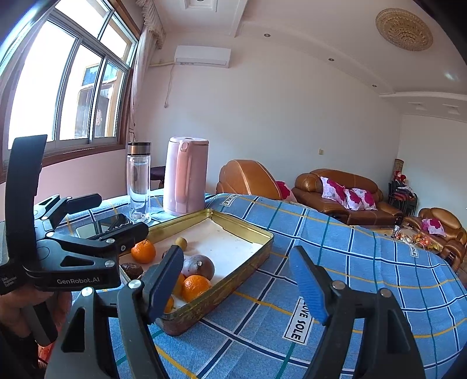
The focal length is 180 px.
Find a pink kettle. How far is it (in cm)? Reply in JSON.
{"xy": [187, 154], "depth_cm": 41.2}
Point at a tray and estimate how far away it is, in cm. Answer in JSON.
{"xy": [174, 323], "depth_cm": 16.1}
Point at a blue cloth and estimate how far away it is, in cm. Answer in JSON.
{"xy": [237, 341], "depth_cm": 17.5}
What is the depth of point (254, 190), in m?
1.341
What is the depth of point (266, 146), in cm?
255.3
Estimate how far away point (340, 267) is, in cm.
34.1
